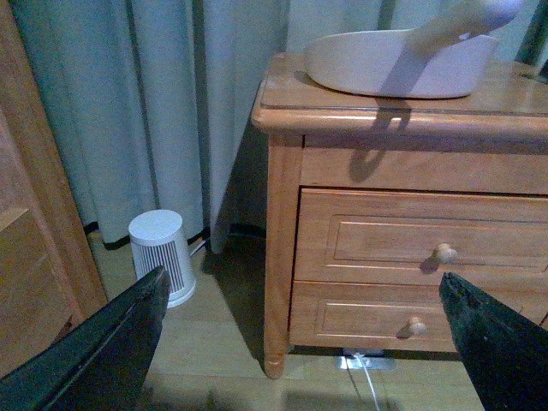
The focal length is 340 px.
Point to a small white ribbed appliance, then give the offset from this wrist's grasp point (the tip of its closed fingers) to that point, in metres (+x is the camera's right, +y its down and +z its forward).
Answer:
[162,253], offset (-0.244, 0.070, 0.621)

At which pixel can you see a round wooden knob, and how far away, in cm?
(443,253), 43.1 cm

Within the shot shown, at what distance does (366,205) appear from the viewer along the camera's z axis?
0.406m

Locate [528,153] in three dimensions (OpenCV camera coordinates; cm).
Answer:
(27.3, -6.1, 36.2)

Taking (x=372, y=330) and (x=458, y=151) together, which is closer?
(x=458, y=151)

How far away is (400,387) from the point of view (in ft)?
2.020

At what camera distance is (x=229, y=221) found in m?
0.910

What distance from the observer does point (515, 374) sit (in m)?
0.073

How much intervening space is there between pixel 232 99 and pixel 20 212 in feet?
1.495

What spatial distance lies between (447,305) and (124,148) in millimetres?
839

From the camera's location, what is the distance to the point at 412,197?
0.397 m

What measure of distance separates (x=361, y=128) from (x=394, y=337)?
360mm

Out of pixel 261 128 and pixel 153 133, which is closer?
pixel 261 128

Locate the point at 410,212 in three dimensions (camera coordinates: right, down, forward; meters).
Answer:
(0.164, 0.003, 0.409)

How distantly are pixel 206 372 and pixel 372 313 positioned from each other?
34.1cm

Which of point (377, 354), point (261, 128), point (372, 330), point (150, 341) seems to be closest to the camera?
point (150, 341)

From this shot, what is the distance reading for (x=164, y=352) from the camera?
2.222 feet

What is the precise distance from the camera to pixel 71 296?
1.819 feet

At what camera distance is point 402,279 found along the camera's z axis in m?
0.469
